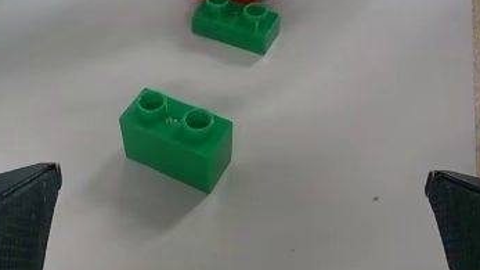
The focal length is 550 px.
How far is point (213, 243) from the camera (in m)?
0.166
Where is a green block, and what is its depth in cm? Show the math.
Pixel: (183, 141)
Endpoints: (121, 115), (229, 161)
Size in the image = √((229 − 121)² + (161 − 115)²) = 117 px
Actual size ≈ 3.7 cm
Distance = focal length × actual size / size in the image = 550 × 3.7 / 117 = 17.4 cm
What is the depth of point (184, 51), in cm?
22.0
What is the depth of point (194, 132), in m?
0.161
